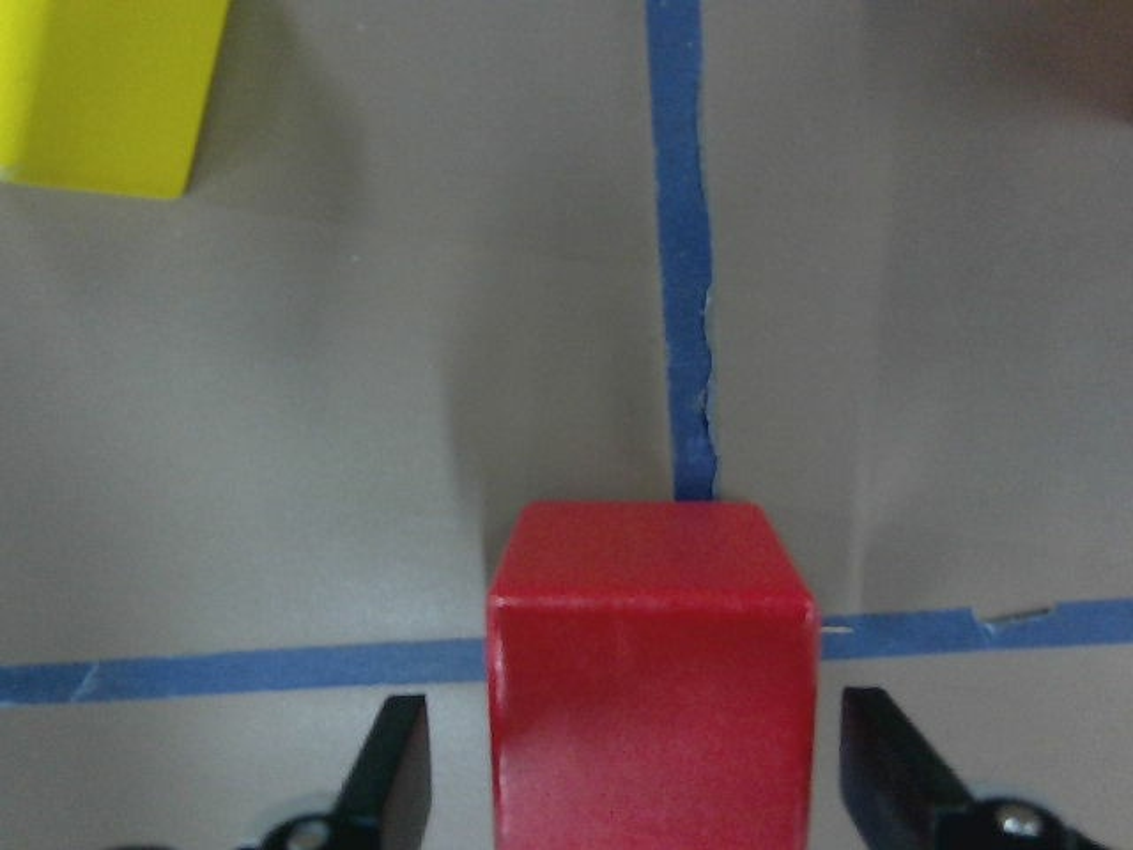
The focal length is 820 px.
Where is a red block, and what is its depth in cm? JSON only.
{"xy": [655, 627], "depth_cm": 12.1}
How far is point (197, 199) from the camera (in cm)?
16.0
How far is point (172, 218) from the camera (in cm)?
16.1
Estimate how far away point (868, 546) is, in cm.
16.7
